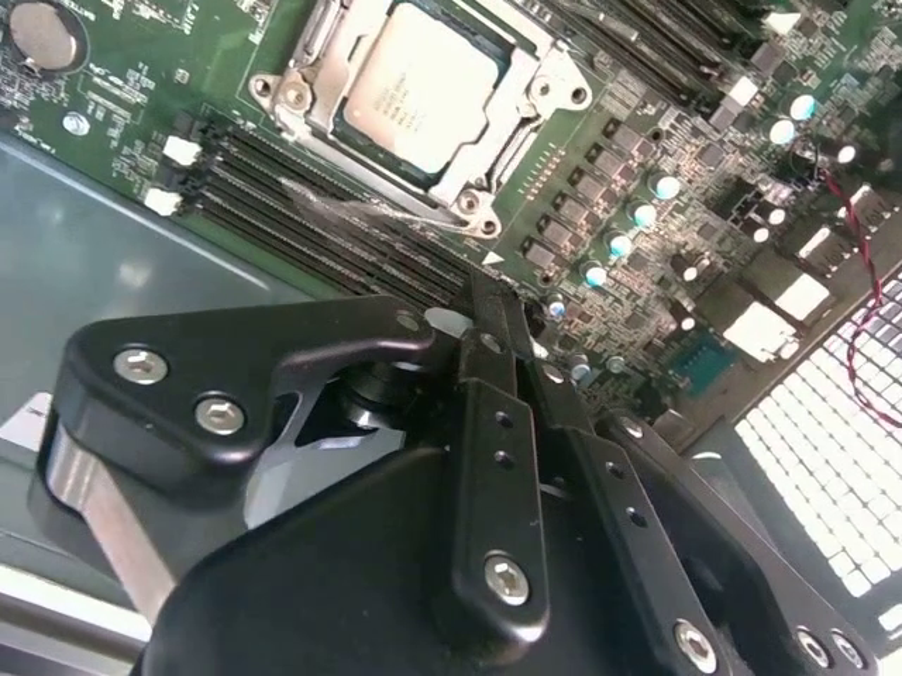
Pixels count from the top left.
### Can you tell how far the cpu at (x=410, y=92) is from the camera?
19 cm

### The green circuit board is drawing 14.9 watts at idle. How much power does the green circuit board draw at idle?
14.9 watts

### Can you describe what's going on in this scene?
A black, multi-fingered robotic gripper with silver screws reaches over a green circuit board. The board holds a square metal-topped processor in a bracket, long dark memory slots and many small components. A grey metal surface lies to the left, and a perforated panel is on the right.

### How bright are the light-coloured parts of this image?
Some are overexposed, with the white connectors and the holes of the perforated panel looking washed out.

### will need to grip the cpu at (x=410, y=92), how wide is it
5 cm

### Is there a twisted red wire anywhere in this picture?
Yes, a twisted red and dark wire hangs down on the right side.

